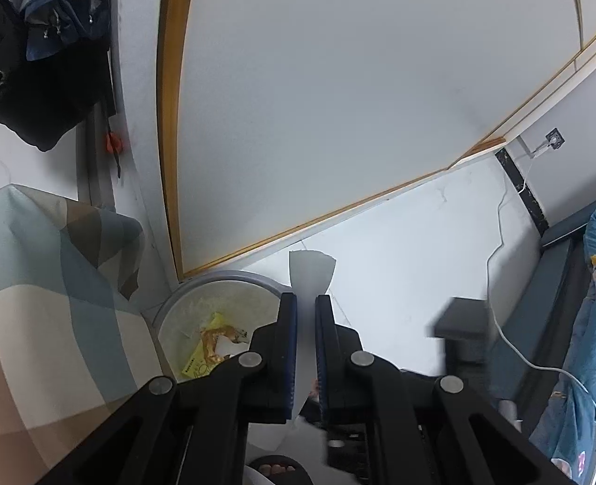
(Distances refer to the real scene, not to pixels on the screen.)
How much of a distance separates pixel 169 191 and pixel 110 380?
144 millimetres

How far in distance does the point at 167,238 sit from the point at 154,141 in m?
0.152

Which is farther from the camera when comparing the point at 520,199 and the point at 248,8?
the point at 520,199

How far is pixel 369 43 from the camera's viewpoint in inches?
6.05

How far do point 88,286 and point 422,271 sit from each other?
73.9cm

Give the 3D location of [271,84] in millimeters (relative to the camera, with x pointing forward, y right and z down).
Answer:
(156, -17, -96)

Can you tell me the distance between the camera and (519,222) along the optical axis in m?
1.032

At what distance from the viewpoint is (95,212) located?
223 millimetres

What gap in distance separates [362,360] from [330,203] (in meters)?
0.418

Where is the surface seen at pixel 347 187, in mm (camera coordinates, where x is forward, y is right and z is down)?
(442, 77, -85)

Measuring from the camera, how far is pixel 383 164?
426 millimetres

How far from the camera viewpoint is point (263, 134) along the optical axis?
0.204 m

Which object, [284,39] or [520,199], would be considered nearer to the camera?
[284,39]

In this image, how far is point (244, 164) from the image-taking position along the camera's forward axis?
232 millimetres

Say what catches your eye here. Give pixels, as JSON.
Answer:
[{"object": "bin", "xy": [178, 317]}]

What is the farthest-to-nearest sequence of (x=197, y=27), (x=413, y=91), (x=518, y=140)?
(x=518, y=140)
(x=413, y=91)
(x=197, y=27)

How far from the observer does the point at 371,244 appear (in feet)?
2.269

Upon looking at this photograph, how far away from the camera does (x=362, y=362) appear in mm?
74
